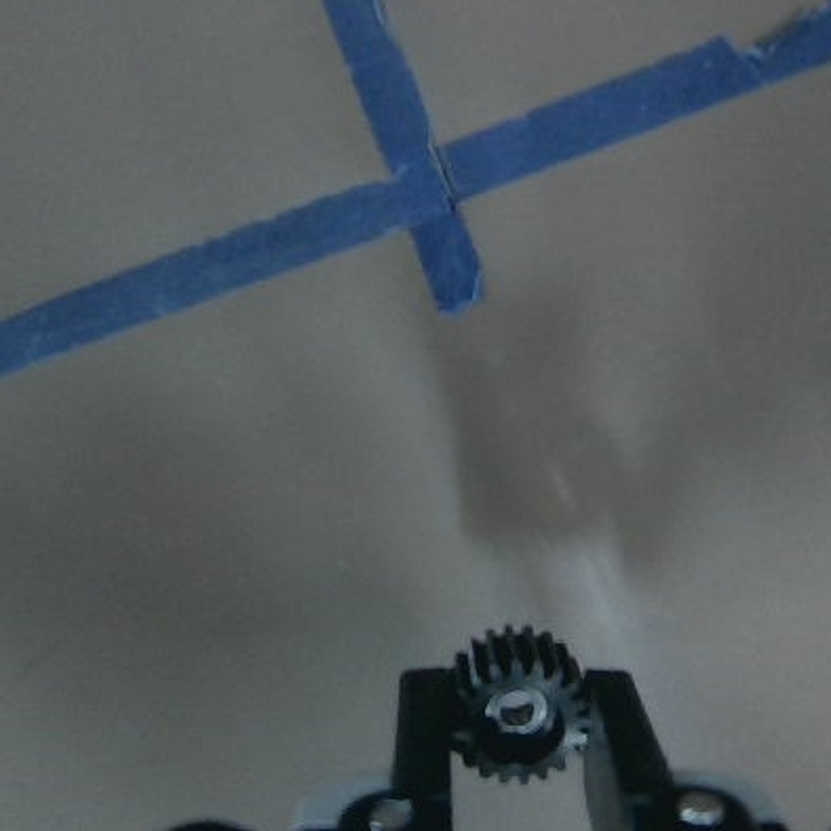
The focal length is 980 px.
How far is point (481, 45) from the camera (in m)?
0.162
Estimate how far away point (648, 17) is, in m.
0.158
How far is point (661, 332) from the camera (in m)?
0.171
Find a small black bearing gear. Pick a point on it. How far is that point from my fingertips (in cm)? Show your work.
Where the fingertips would meet: at (515, 732), depth ~ 16.0 cm
Small black bearing gear: at (519, 684), depth ~ 15.4 cm
Ahead = object depth - fingertip depth = 15.4 - 16.0 = -0.6 cm
Right of the fingertips ~ 0.0 cm
Down from the fingertips ~ -1.0 cm
Straight-line distance = sqrt(ahead**2 + right**2 + down**2) = sqrt((-0.6)**2 + 0.0**2 + (-1.0)**2) = 1.2 cm
